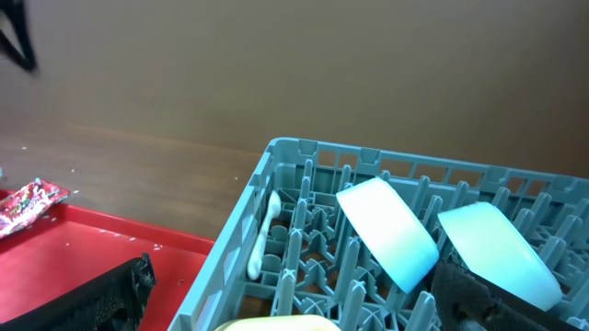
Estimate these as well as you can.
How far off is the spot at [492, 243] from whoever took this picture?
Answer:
25.5 centimetres
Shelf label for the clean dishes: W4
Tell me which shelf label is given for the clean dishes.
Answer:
The clean dishes go on the shelf labelled W4.
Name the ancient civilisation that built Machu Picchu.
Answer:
Machu Picchu was built by the Inca civilisation.
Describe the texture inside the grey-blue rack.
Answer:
It has rows of upright prongs rising from an open lattice base.
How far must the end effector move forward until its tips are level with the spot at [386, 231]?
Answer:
14.0 centimetres
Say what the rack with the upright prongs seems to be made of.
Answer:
Plastic
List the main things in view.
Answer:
Prong-covered rack, pale dishes, white utensil, red tray, shiny wrapper, dark gripper fingers
